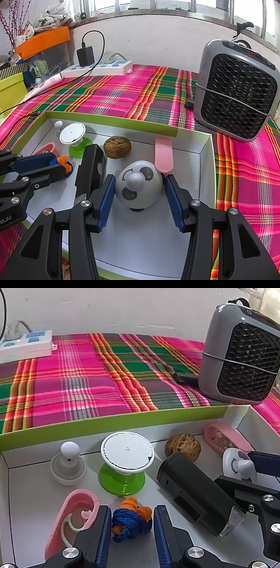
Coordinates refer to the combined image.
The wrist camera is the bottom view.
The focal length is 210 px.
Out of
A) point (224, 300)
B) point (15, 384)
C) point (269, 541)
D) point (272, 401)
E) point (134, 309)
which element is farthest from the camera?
point (224, 300)

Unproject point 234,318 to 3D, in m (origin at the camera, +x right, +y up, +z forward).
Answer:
(0.106, 0.126, 0.199)

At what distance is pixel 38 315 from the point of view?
1.302 feet

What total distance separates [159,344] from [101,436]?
332 mm

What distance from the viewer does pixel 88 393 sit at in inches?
9.14

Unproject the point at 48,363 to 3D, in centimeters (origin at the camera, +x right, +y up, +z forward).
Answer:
(-13.1, 9.9, 28.3)

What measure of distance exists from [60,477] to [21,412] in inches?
4.11

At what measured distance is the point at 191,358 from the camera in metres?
0.390

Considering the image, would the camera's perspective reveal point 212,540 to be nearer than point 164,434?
Yes

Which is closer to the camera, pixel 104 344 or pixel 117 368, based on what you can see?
pixel 117 368

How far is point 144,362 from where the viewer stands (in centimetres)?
33.1

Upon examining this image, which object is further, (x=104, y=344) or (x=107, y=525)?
(x=104, y=344)

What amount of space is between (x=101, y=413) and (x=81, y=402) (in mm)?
27

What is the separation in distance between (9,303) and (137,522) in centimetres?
50.4

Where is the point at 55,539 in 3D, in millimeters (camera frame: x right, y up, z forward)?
(-45, -58, 95)

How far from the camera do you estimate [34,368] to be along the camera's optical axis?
26.7cm

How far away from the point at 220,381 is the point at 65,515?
0.222 meters

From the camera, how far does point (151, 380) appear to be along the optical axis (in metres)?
0.284

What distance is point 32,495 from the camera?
12.7 centimetres

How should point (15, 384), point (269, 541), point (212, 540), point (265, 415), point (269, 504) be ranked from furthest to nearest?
point (265, 415)
point (15, 384)
point (212, 540)
point (269, 504)
point (269, 541)

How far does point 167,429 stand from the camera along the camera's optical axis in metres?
0.180

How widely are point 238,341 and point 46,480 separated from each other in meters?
0.237

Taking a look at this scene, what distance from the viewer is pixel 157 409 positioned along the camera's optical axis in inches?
9.03
